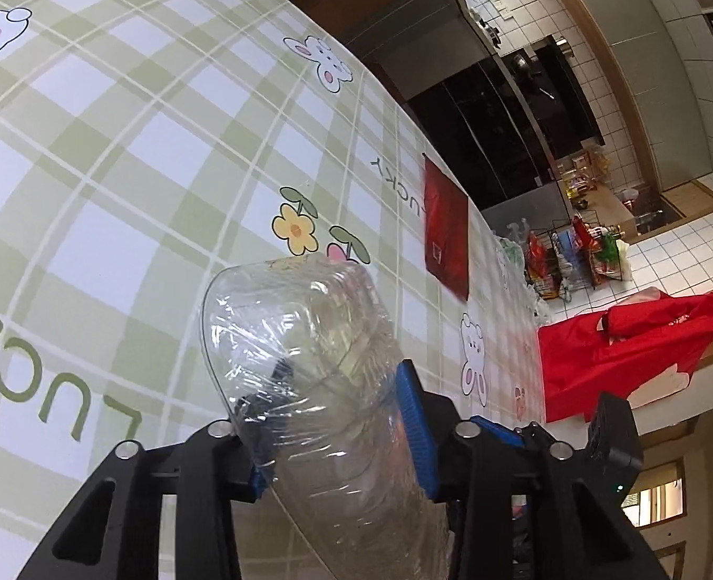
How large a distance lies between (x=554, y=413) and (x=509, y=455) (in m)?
1.134

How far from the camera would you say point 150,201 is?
10.8 centimetres

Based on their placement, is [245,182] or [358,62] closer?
[245,182]

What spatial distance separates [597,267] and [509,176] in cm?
84.5

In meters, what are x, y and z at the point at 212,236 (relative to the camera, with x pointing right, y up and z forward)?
(-0.062, 0.023, 0.129)

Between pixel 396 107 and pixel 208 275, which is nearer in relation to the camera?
pixel 208 275

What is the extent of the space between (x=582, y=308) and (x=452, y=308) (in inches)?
62.23

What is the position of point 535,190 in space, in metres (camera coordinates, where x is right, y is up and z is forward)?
(1.185, 0.648, 1.831)

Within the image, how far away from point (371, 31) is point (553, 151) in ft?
5.444

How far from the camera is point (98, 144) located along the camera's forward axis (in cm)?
9.1

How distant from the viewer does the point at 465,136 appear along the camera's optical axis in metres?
1.860

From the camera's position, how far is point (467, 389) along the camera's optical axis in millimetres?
289

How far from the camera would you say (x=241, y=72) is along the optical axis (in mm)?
169

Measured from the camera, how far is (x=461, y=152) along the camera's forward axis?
6.358 feet

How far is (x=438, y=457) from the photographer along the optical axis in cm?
7.6

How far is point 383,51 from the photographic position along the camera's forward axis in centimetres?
152.3

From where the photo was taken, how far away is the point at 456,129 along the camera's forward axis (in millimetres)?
1853

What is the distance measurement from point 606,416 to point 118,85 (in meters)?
0.350

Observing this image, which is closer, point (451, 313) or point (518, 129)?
point (451, 313)

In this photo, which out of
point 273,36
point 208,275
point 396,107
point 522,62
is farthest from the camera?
point 522,62

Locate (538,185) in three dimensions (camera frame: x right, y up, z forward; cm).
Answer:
(121.3, 68.2, 182.5)

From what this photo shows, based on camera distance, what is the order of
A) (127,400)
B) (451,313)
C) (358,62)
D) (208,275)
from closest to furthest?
(127,400) < (208,275) < (451,313) < (358,62)

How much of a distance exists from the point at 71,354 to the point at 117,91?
4.69 inches
